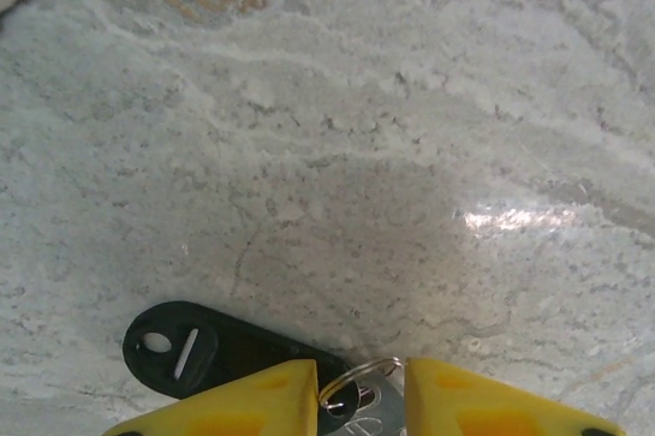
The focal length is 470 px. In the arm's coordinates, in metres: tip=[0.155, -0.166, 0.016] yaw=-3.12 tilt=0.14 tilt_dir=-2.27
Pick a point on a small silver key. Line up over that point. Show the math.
Small silver key: at (370, 434)
Going straight down, the gripper lands at: (356, 367)
Error right in the image ≈ 0.004 m
Error up in the image ≈ -0.020 m
Image right, in the arm's axes = (cos(yaw), sin(yaw)) = (cos(-3.12), sin(-3.12)) = (-1.000, -0.022)
Image up, in the arm's axes = (-sin(yaw), cos(yaw)) = (0.022, -1.000)
Move = error right * image right + error up * image up = 0.004 * (-1.000, -0.022) + (-0.020) * (0.022, -1.000) = (-0.004, 0.020) m
New position = tip + move = (0.155, -0.166) + (-0.004, 0.020) = (0.151, -0.146) m
Distance to move = sqrt((-0.004)^2 + 0.020^2) = 0.02040 m
Lined up before moving (within 0.02 m)? 0.02040 >= 0.02, so no
